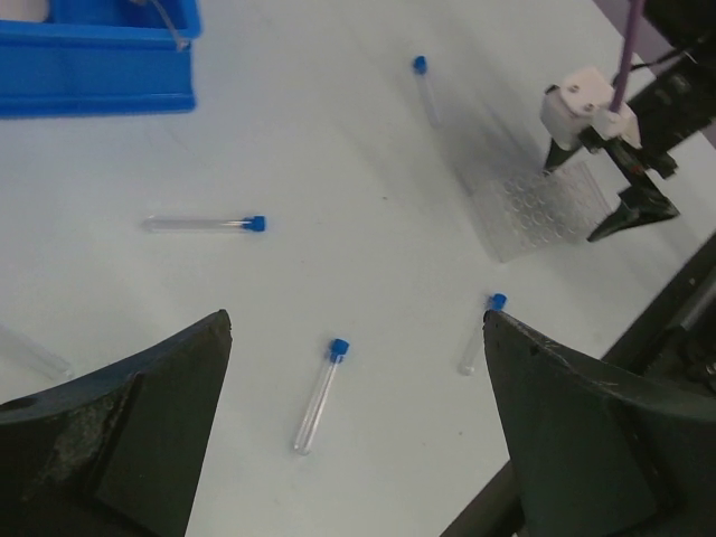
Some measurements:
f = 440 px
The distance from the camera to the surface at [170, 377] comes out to 102 millimetres.
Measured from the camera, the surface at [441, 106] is 476 millimetres away.
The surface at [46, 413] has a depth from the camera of 69 millimetres.
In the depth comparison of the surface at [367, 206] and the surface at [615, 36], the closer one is the surface at [367, 206].
